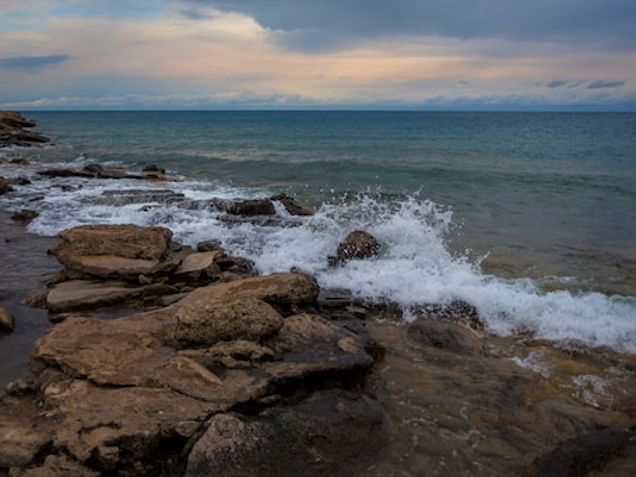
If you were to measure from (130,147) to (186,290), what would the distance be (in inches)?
1596

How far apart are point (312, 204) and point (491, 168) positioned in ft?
48.5

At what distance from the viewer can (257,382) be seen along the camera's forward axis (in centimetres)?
537

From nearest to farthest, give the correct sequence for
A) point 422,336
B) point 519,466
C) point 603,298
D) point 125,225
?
1. point 519,466
2. point 422,336
3. point 603,298
4. point 125,225

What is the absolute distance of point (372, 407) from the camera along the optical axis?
5388 mm

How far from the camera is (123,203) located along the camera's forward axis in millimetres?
17493

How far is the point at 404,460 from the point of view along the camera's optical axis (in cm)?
489

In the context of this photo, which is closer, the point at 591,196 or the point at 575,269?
the point at 575,269

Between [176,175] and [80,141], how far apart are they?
1231 inches

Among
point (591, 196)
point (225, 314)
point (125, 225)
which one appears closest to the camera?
point (225, 314)

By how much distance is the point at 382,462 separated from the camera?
483 centimetres

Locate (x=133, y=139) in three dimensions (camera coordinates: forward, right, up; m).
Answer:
(57.92, -19.95, 10.72)

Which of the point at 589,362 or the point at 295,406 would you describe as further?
the point at 589,362

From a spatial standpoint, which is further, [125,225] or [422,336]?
[125,225]

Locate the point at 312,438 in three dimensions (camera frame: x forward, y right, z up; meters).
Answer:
(4.81, -0.05, -1.80)

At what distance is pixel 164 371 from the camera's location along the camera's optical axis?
5541mm

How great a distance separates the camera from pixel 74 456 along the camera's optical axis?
4.43 m

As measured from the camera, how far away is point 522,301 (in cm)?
878

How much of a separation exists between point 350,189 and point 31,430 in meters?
19.0

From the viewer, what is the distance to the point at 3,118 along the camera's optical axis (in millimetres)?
60261

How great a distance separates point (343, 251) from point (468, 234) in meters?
4.77

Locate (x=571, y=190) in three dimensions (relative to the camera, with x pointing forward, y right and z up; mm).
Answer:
(22148, 10485, 1968)

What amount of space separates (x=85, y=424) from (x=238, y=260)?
20.8 feet
